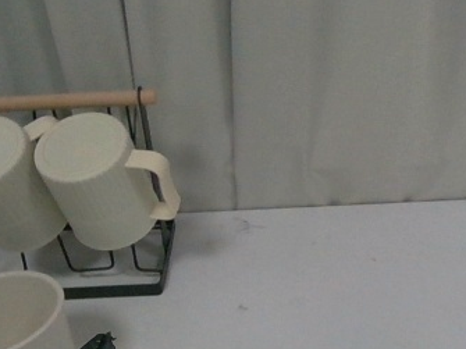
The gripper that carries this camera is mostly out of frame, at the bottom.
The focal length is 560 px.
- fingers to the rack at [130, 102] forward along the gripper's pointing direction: 40.1 cm.
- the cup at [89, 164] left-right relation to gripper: Left.
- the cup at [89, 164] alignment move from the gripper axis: Left: 15.2 cm / down: 11.2 cm.
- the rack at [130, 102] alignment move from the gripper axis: Left: 13.9 cm / down: 9.3 cm.
